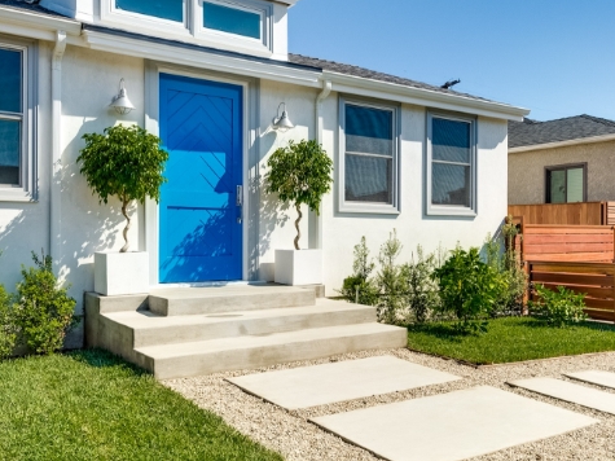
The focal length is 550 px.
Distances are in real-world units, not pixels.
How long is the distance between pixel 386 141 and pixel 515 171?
952 cm

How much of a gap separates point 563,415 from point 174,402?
9.03 feet

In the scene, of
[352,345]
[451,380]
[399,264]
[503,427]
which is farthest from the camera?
[399,264]

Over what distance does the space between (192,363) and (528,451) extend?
2.74 meters

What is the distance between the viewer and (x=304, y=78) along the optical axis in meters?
7.13

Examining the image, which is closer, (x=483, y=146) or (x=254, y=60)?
(x=254, y=60)

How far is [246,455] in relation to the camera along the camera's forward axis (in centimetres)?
303

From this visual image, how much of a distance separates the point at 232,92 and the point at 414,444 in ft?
16.4

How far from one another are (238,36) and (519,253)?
5.61 meters

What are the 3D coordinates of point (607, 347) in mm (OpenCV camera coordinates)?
(3373, 1314, 6023)

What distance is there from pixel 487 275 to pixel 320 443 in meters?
4.02

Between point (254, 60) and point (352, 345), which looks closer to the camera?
point (352, 345)

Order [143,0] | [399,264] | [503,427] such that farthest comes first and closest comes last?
[399,264] > [143,0] > [503,427]

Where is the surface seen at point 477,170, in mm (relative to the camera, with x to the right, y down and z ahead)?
(2781, -982, 8877)

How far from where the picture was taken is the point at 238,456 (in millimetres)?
3009

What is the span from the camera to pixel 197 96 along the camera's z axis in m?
6.70

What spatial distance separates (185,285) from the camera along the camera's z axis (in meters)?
6.50

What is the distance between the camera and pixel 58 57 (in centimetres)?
580

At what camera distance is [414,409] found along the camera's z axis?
391 cm

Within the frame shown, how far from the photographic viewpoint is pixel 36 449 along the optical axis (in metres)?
3.09

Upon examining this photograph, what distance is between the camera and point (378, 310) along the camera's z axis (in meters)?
7.43

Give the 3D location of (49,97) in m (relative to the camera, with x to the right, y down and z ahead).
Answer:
(-2.66, -1.37, 5.81)

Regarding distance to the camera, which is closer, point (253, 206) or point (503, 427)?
point (503, 427)
